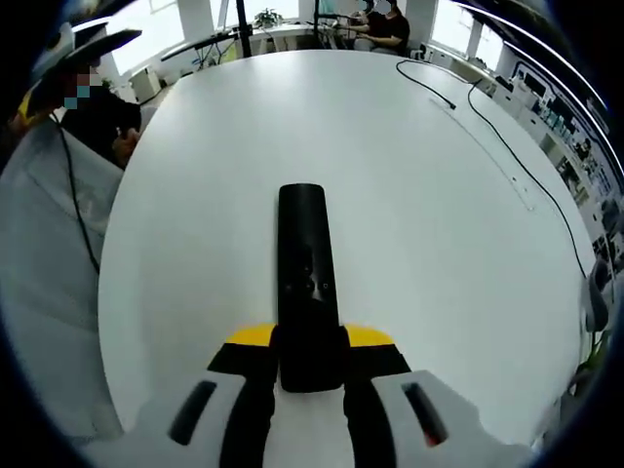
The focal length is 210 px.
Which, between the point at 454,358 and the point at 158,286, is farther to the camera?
the point at 158,286

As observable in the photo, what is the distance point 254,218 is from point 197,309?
0.283 feet

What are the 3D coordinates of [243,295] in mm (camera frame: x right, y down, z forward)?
(-47, 44, 135)

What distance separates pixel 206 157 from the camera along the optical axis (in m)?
0.21

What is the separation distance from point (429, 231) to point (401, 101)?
0.27 meters

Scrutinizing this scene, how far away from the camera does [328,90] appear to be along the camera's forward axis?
0.29 m

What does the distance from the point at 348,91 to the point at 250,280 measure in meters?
0.34

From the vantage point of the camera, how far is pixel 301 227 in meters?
0.15

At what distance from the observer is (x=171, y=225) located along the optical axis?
0.16m

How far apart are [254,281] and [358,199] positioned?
0.11 m

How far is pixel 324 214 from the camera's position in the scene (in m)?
0.16

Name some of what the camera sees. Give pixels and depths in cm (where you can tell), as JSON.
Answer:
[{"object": "white round table", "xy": [419, 224], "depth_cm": 16.1}, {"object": "cable", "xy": [500, 137]}, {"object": "slim black remote control", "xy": [304, 263], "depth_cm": 13.3}]

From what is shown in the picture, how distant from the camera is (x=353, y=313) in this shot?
0.422ft

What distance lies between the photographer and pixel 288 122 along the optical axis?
0.770 ft

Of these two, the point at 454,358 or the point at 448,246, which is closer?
the point at 454,358

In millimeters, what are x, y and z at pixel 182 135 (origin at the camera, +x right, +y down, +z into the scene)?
(-191, -148, 238)

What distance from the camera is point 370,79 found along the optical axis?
1.099 ft

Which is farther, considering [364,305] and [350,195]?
[350,195]
